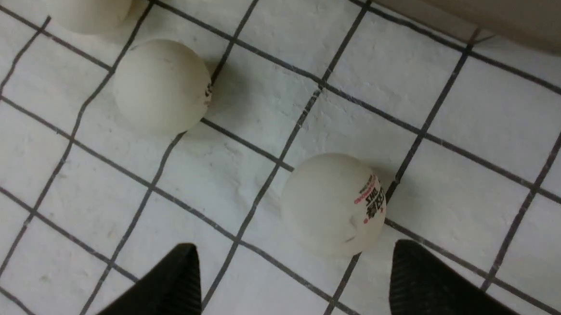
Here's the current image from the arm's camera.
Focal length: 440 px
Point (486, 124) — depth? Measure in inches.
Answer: Around 7.1 inches.
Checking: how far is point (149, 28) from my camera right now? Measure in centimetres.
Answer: Around 21.4 centimetres.
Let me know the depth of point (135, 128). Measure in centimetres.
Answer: Around 20.7 centimetres.
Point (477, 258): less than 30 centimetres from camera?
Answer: Yes.
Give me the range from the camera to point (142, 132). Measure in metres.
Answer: Around 0.206 metres.
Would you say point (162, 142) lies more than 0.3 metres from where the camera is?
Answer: No.
